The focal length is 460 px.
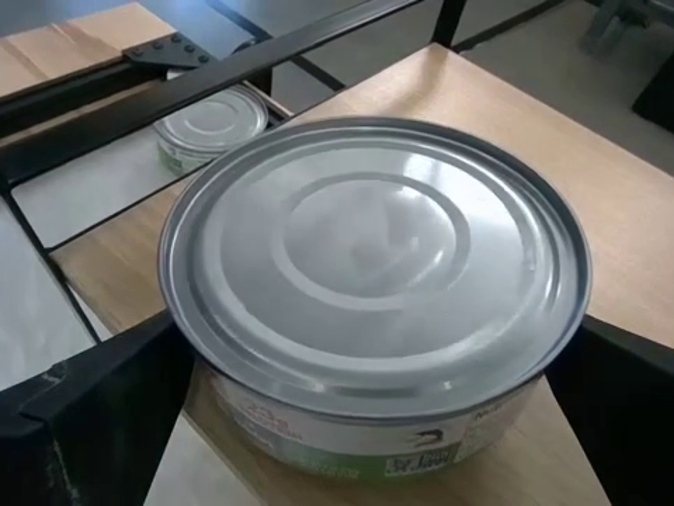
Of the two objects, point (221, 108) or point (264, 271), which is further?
point (221, 108)

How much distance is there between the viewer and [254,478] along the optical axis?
0.336 ft

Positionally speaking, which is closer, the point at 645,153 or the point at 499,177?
the point at 499,177

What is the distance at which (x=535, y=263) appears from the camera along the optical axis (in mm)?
96

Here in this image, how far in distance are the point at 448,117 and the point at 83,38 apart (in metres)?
0.42

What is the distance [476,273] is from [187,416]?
76 mm

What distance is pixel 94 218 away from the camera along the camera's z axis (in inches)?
12.70

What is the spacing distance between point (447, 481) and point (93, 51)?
492mm

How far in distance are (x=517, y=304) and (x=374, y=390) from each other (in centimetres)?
3.3

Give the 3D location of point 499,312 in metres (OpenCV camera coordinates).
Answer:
(0.031, 0.012, 0.089)

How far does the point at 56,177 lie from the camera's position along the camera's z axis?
340 millimetres

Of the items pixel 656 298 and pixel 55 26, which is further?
pixel 55 26

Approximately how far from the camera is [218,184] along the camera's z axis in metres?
0.11

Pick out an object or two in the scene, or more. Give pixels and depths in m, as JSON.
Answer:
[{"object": "lid", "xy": [375, 274], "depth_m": 0.097}]

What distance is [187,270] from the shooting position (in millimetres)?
95

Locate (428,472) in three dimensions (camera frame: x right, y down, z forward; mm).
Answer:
(22, 51, 107)

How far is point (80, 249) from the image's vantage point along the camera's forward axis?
13.0 cm

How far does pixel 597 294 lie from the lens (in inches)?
5.78
